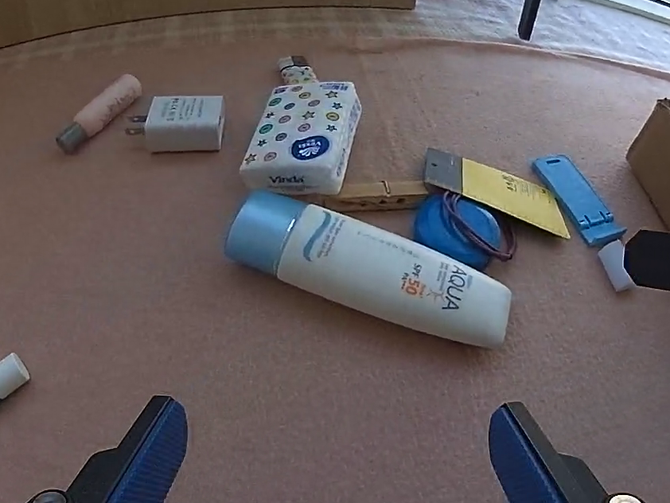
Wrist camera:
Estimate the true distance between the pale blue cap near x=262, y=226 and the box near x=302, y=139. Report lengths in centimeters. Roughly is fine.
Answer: approx 6 cm
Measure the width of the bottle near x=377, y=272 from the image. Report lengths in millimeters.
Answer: Around 41 mm across.
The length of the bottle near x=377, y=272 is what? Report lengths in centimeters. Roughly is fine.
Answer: Approximately 14 cm.
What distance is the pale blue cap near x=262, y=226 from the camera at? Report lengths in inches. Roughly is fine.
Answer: About 9 in from the camera.
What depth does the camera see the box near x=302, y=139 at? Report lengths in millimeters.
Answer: The depth is 259 mm.
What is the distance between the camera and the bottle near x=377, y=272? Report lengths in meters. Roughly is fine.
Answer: Looks like 0.23 m.
